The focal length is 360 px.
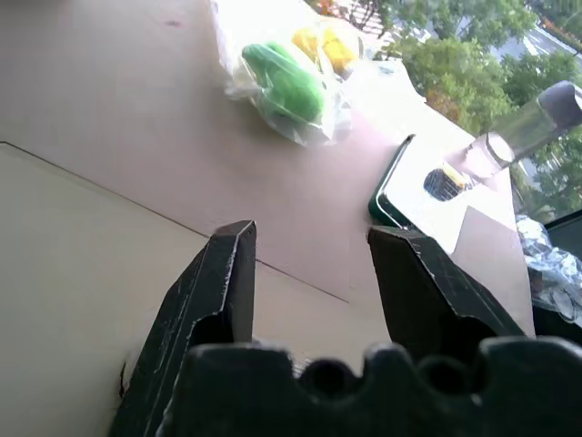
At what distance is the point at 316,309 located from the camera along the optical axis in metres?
0.294

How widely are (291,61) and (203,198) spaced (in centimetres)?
17.3

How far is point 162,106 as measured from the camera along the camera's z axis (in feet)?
1.037

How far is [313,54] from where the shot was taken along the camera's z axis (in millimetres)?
397

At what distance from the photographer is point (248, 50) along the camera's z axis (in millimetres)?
336

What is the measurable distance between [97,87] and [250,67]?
132 mm

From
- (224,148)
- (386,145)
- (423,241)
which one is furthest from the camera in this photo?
(386,145)

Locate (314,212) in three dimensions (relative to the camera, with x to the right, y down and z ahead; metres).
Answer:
(0.027, -0.005, 0.351)

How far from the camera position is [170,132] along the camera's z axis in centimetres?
30.7

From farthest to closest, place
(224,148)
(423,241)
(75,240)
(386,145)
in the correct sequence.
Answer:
(386,145), (224,148), (75,240), (423,241)

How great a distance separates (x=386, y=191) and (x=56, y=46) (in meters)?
0.333

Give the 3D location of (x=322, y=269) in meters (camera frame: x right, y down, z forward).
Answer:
(0.032, 0.045, 0.320)

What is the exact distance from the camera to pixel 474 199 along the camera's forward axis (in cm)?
54.0

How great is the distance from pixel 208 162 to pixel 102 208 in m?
0.099

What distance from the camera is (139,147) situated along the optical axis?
0.284 meters

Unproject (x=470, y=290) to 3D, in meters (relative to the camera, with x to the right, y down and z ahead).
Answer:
(0.035, 0.014, 0.067)

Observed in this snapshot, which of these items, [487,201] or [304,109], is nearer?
[304,109]

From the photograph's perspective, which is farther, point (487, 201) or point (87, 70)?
point (487, 201)

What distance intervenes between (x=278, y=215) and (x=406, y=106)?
371mm

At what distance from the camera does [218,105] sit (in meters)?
0.349

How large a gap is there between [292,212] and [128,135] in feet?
0.503

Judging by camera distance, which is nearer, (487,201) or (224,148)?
(224,148)

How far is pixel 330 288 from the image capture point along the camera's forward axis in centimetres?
31.3
